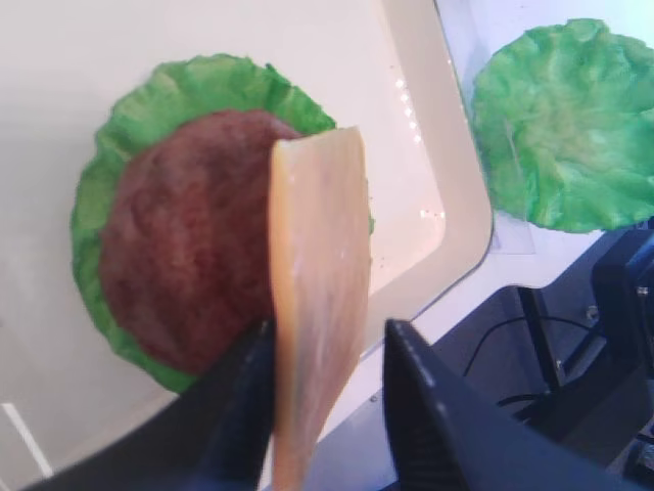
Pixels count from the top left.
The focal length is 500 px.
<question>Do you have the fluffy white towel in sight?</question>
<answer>Nope</answer>
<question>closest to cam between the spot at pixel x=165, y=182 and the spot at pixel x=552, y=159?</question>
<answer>The spot at pixel x=165, y=182, by the look of it.</answer>
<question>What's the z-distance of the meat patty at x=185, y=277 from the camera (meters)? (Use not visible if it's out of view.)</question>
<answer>The camera is 0.143 metres from the meat patty at x=185, y=277.</answer>
